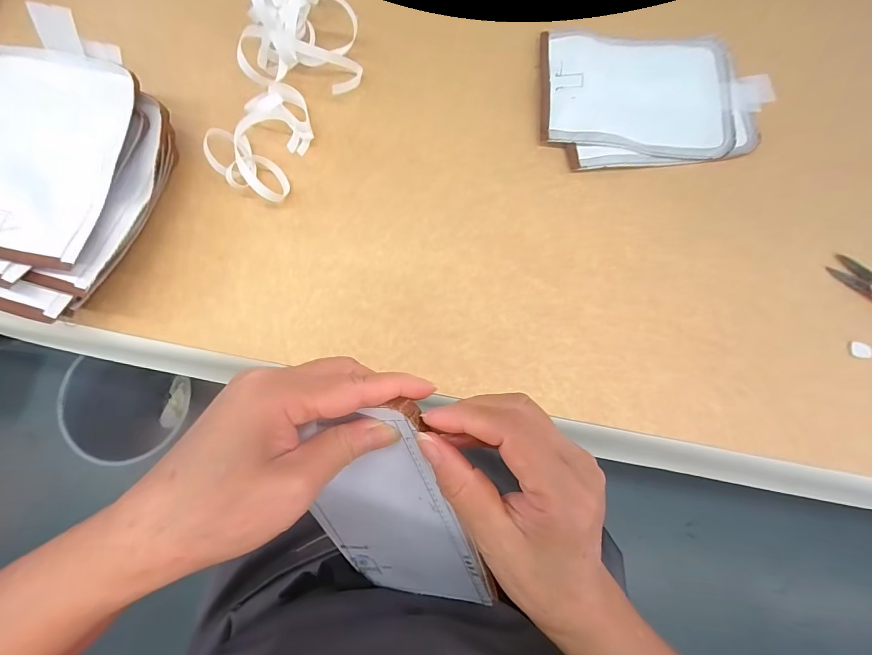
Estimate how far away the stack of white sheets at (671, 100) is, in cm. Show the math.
Endpoints: (540, 101), (775, 100)
True size ~ 22.6 cm
Size in the image = sqrt((775 - 540)**2 + (101 - 100)**2) = 235 px
Focal length ~ 390 px
Depth = focal length * true size / size in the image = 390 * 22.6 / 235 = 37.5 cm
